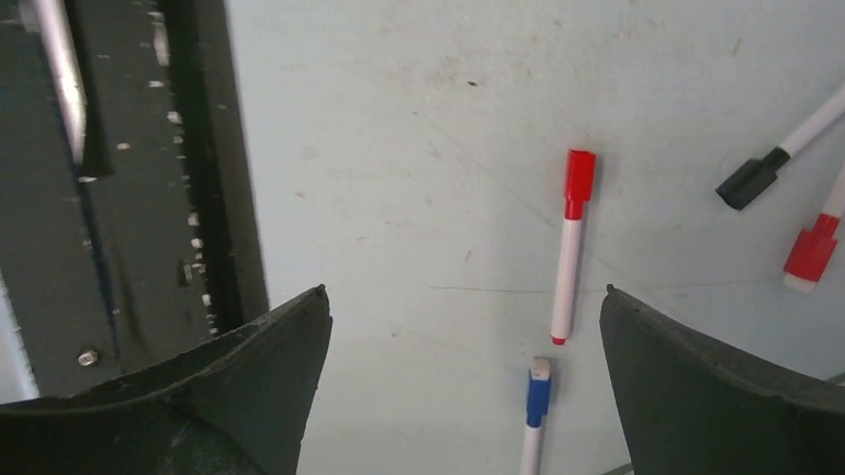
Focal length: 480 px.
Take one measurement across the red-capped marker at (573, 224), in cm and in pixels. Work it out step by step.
Physical span ≈ 10.4 cm
Endpoints: (557, 345), (583, 151)
Span in pixels = √((583 - 557)² + (345 - 151)²) = 196 px
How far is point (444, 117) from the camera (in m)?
0.236
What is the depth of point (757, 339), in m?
0.261
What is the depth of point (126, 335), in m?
0.274
